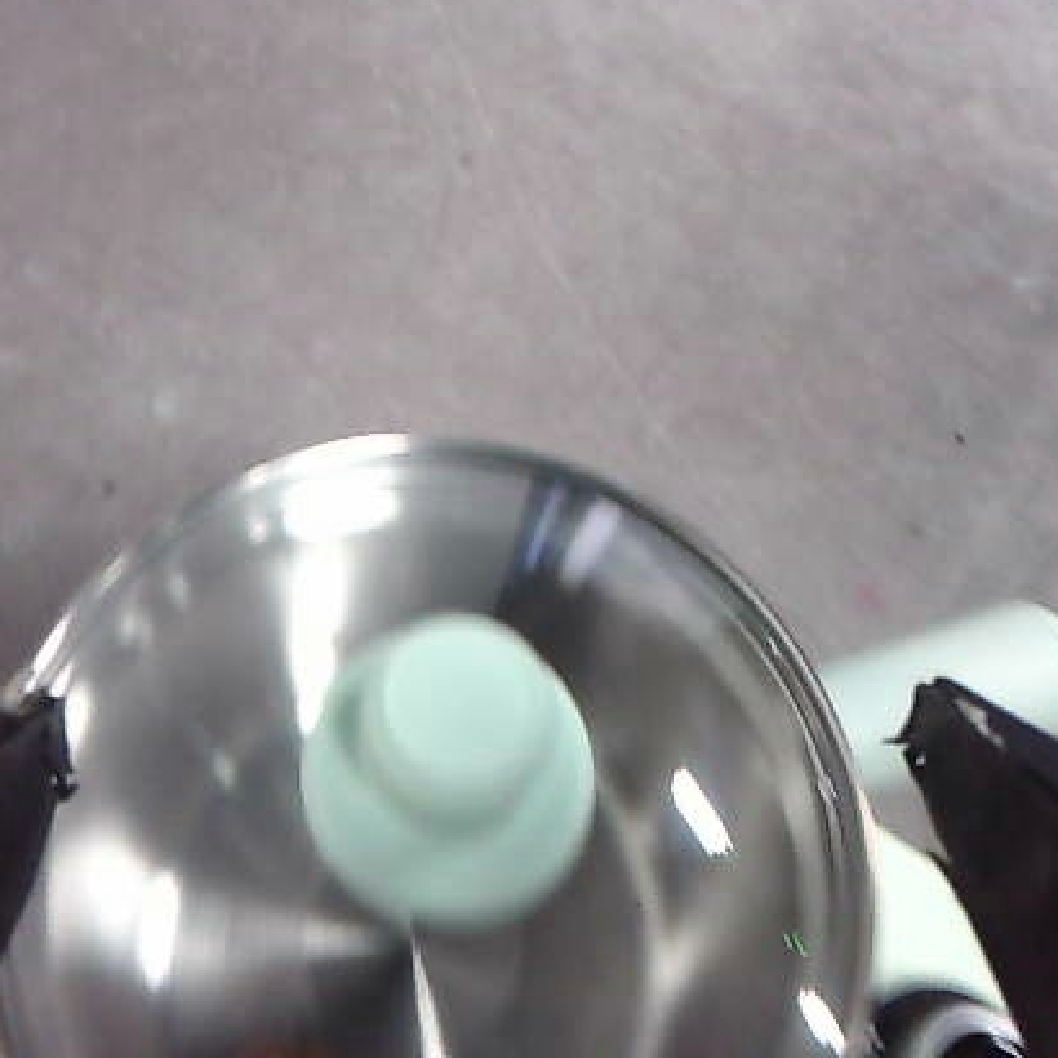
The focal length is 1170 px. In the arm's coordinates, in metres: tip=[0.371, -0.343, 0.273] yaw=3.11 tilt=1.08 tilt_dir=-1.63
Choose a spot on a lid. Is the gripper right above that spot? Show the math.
Lid: pixel (424, 778)
Spot straight below the gripper: (472, 1007)
Offset right in the image ≈ -0.009 m
Offset up in the image ≈ 0.022 m
Image right, in the arm's axes = (cos(yaw), sin(yaw)) = (cos(3.11), sin(3.11)) = (-1.000, 0.032)
Image up, in the arm's axes = (-sin(yaw), cos(yaw)) = (-0.032, -1.000)
Move = offset right × image right + offset up × image up = -0.009 × (-1.000, 0.032) + 0.022 × (-0.032, -1.000) = (0.008, -0.022) m
Goal = tip + move = (0.371, -0.343) + (0.008, -0.022) = (0.379, -0.365) m
Distance to move = √(0.008² + (-0.022)²) = 0.023 m
Lined up (within 0.02 m)? 0.023 ≥ 0.02, so no
